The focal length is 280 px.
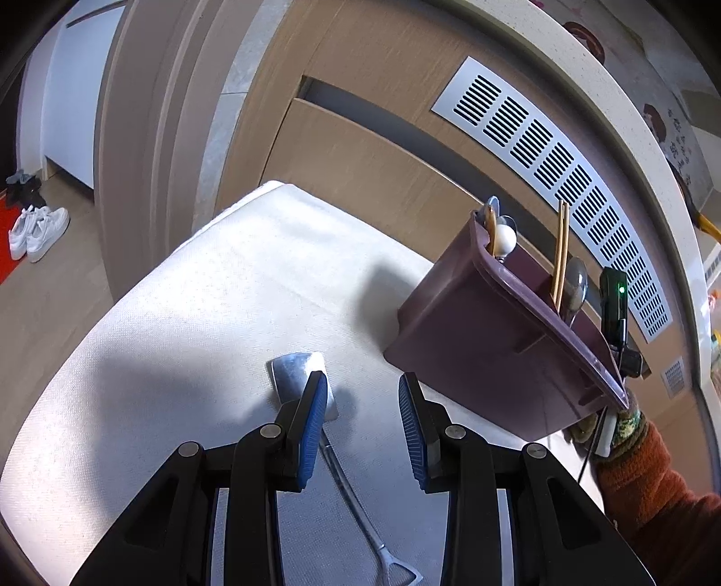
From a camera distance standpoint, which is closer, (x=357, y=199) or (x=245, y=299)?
(x=245, y=299)

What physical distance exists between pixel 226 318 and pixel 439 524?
0.571 feet

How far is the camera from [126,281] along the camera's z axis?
0.300 m

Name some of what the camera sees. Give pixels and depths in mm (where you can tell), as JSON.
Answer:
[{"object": "metal spatula", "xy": [299, 383]}, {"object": "maroon utensil caddy", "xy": [495, 360], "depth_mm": 147}, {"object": "metal vent grille", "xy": [563, 180], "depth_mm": 230}, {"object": "white table", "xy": [180, 315], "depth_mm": 128}]

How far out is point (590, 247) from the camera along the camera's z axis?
0.875ft

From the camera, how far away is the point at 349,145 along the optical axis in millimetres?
268

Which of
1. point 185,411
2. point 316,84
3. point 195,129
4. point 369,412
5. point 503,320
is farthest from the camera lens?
point 316,84

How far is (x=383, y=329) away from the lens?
0.672 ft

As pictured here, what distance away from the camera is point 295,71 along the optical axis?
0.216 metres

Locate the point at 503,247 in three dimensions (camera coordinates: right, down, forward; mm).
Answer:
(91, -37, 160)

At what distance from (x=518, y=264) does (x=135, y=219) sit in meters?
0.389

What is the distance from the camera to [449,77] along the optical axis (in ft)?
0.647

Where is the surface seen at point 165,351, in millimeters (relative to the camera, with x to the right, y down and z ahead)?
(-99, 24, 113)

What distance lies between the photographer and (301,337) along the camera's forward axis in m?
0.164

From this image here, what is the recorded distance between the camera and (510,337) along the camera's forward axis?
0.133m

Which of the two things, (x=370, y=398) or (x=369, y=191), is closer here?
(x=370, y=398)

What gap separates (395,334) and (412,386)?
10.5cm

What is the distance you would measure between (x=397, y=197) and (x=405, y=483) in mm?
276
